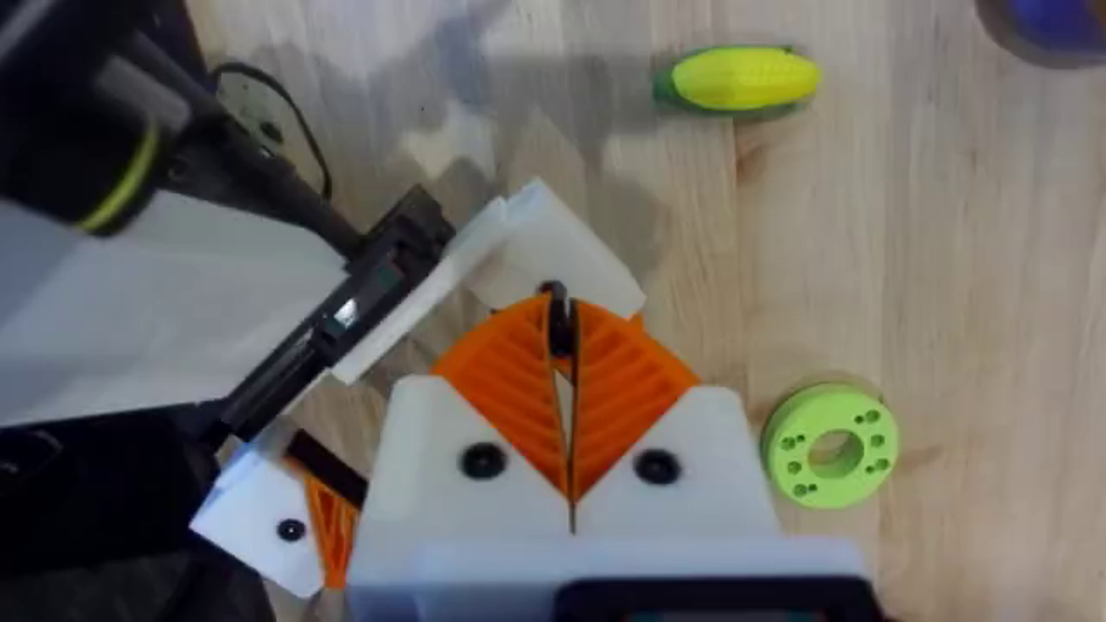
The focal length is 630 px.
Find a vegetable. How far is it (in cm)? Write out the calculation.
Position in the image: (743, 78)
Endpoints: (654, 82), (819, 82)
Size in pixels = 819 - 654 = 165 px
True size: about 9.1 cm
Depth = focal length * true size / size in pixels = 630 * 9.1 / 165 = 34.7 cm
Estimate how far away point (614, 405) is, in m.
0.16
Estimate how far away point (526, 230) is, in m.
0.20
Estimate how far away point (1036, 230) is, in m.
0.40
